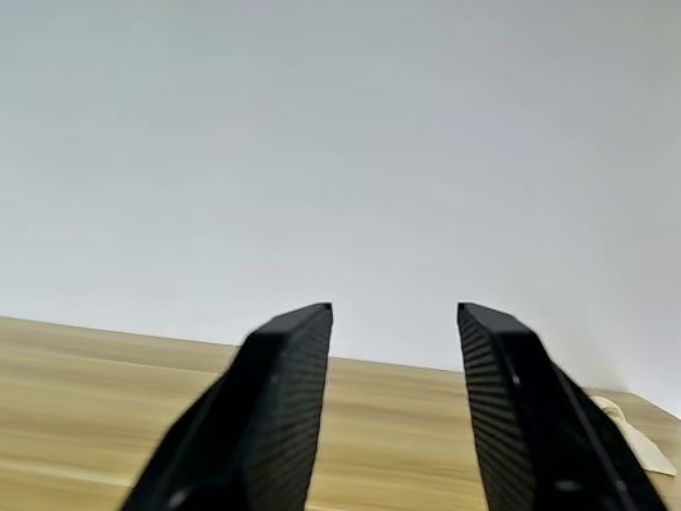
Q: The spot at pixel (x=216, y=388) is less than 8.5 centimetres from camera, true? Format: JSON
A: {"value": true}
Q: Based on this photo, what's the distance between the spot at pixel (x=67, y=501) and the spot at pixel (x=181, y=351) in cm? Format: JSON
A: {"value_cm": 35.0}
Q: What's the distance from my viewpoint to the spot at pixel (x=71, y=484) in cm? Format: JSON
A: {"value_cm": 29.0}
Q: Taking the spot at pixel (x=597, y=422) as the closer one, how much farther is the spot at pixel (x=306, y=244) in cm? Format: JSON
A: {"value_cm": 59.9}
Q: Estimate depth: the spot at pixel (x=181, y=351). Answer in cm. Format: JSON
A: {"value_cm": 61.7}
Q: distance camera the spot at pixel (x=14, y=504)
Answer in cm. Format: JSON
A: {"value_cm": 26.5}
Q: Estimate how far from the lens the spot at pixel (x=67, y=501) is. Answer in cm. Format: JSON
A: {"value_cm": 27.3}
